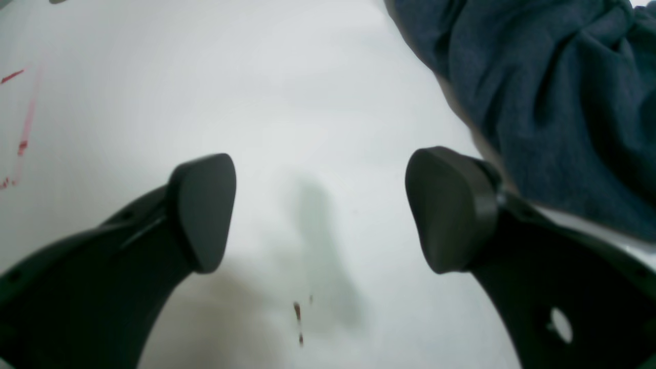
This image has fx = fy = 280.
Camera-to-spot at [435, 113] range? ~24.1 centimetres
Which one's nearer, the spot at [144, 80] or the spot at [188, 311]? The spot at [188, 311]
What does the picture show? Two black gripper fingers are held over a marked white surface, with a crumpled dark blue cloth at the upper right.
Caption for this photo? Gripper over a white table
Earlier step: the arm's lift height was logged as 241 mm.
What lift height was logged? The logged lift height was 241 mm.
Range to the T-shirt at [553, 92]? ~18.7 centimetres
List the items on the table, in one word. Cloth
